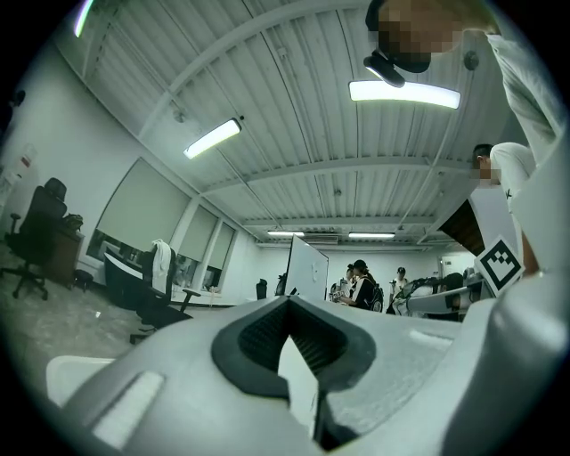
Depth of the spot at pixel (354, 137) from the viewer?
146 cm
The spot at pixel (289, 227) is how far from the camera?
399 cm
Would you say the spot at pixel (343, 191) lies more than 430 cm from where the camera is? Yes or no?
No
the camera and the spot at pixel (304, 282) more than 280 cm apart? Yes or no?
No
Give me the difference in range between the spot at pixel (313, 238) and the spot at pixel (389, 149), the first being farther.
265 cm
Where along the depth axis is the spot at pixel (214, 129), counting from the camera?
132 cm
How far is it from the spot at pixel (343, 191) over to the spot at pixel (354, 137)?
111 cm
